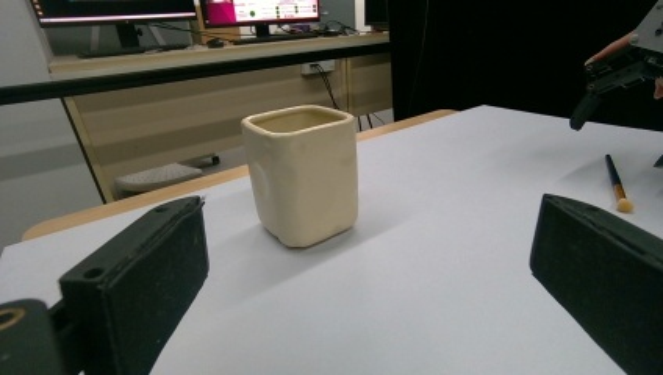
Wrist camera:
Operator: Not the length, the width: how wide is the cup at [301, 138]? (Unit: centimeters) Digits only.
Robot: 9.4
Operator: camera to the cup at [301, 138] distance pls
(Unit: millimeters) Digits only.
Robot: 254
